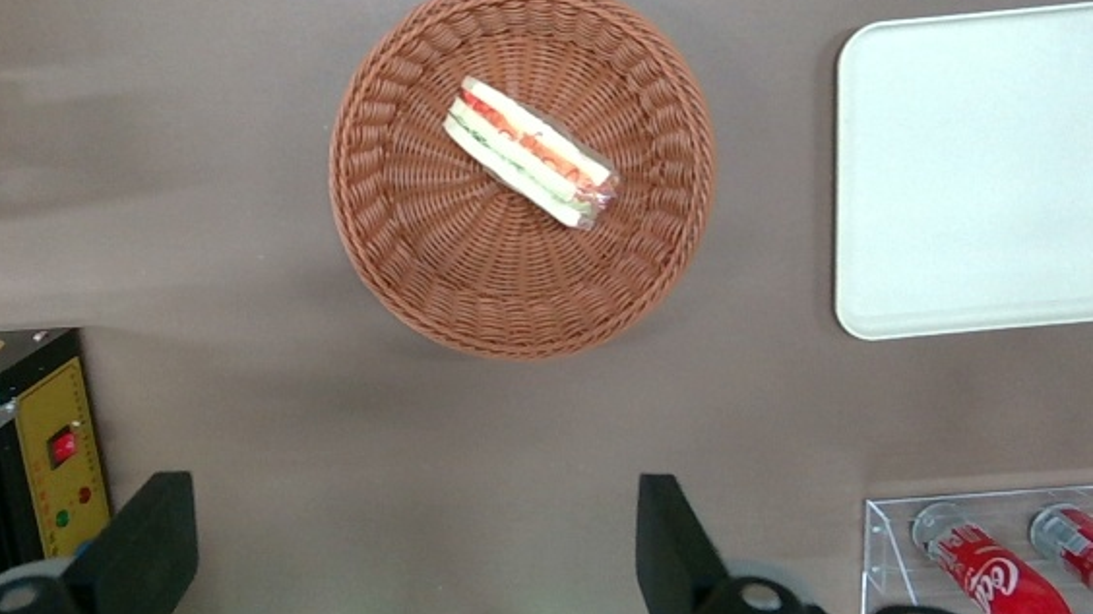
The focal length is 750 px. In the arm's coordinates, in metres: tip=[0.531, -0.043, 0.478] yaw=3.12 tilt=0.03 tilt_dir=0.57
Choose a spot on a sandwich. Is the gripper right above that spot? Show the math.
Sandwich: at (530, 150)
Spot straight below the gripper: (474, 205)
Offset right in the picture ~ 0.042 m
Offset up in the picture ~ 0.050 m
Picture right, in the arm's axes = (cos(yaw), sin(yaw)) = (cos(3.12), sin(3.12)) = (-1.000, 0.022)
Picture up, in the arm's axes = (-sin(yaw), cos(yaw)) = (-0.022, -1.000)
Move = offset right * picture right + offset up * picture up = 0.042 * (-1.000, 0.022) + 0.050 * (-0.022, -1.000) = (-0.043, -0.049) m
Goal = tip + move = (0.531, -0.043) + (-0.043, -0.049) = (0.488, -0.092) m
Length of the move = sqrt((-0.043)**2 + (-0.049)**2) = 0.065 m
Lined up (within 0.02 m)? 0.065 >= 0.02, so no
